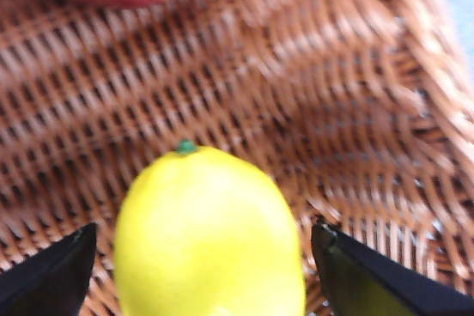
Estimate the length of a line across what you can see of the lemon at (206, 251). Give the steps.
Real span ≈ 5.5 cm
Endpoints: (114, 251), (300, 251)
Apparent span = 300 - 114 = 186 px
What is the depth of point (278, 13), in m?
0.131
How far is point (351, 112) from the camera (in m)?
0.129
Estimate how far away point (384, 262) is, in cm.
10.0
